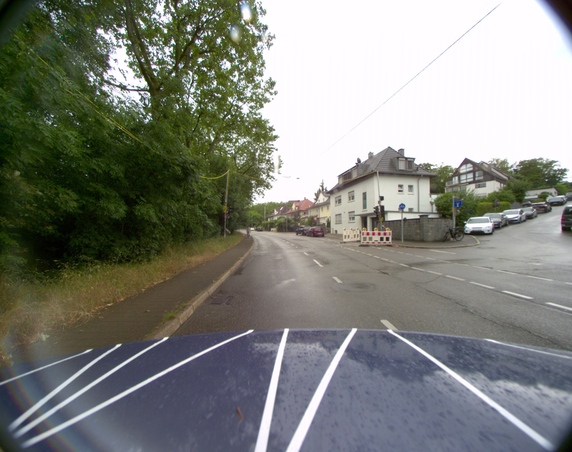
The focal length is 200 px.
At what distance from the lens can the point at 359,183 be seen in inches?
1057

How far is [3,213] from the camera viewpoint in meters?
3.44

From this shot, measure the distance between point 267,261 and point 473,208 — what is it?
2275 centimetres

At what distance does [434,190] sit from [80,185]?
278ft

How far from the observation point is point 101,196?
4.73 metres

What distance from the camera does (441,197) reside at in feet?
70.2

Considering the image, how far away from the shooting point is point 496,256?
9.31 meters

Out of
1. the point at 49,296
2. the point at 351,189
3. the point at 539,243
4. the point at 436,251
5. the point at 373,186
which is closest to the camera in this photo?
the point at 49,296

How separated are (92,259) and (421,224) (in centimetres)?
1750

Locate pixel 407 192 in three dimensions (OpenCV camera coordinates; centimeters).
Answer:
(1475, -434, 2467)

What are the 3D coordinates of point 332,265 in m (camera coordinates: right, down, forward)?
(1.93, 1.57, 8.50)

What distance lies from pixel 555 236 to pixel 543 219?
50.6 ft

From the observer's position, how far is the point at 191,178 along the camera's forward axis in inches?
226

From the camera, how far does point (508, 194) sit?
105ft

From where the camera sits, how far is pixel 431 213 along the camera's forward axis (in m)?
21.3

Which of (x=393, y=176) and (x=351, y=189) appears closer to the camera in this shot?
(x=393, y=176)

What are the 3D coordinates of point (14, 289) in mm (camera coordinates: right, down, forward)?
(-5391, 1209, 3972)

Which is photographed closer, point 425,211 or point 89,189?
point 89,189

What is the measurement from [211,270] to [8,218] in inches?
187

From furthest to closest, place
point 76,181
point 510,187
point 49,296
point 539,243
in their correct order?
point 510,187 > point 539,243 > point 76,181 > point 49,296

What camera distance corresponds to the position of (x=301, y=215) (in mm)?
61036

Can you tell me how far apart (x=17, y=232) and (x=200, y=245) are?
7435 millimetres

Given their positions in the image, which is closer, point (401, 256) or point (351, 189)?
point (401, 256)
